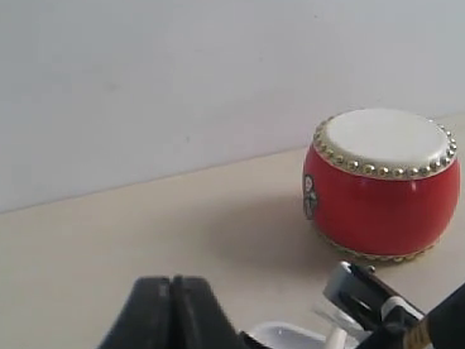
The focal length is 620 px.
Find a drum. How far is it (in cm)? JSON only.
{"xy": [382, 166], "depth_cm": 53.4}
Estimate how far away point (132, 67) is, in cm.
65.1
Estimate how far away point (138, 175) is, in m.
0.72
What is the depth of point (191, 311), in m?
0.10
